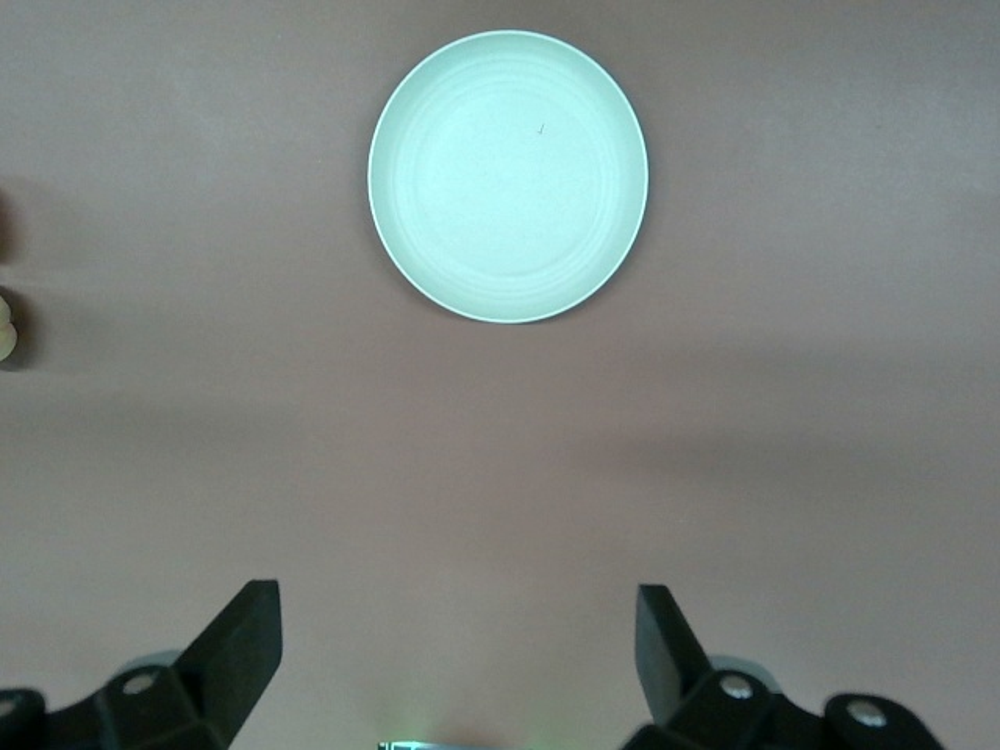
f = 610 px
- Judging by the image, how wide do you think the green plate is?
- 0.226 metres
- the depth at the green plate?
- 0.502 metres
